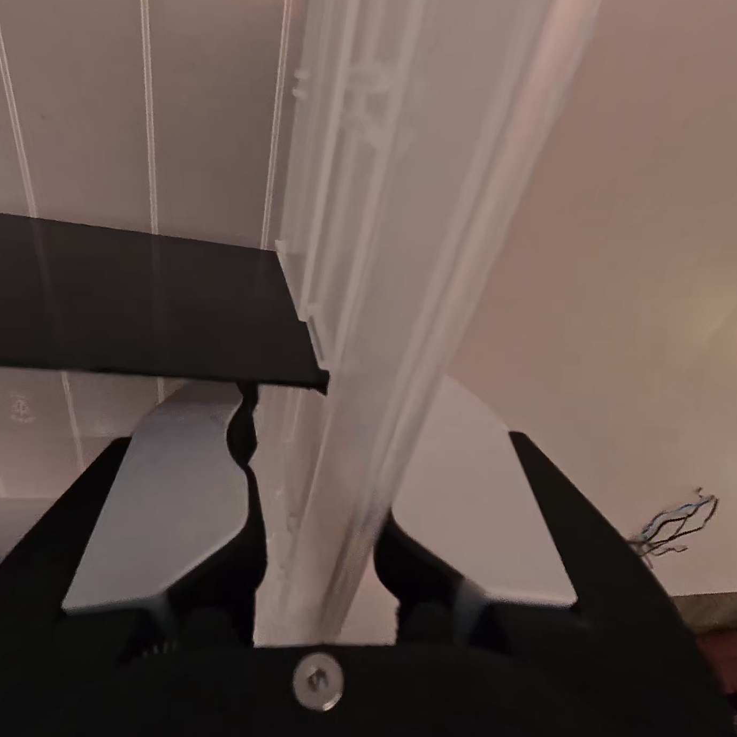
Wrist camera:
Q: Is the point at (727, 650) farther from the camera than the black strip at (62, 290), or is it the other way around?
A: the point at (727, 650)
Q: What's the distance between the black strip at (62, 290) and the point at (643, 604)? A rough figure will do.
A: 131mm
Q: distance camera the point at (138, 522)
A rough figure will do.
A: 70mm
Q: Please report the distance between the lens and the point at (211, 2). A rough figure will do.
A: 117mm
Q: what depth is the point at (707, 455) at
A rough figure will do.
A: 315mm
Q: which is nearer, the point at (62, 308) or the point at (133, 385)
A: the point at (62, 308)
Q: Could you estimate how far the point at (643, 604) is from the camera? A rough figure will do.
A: 65mm
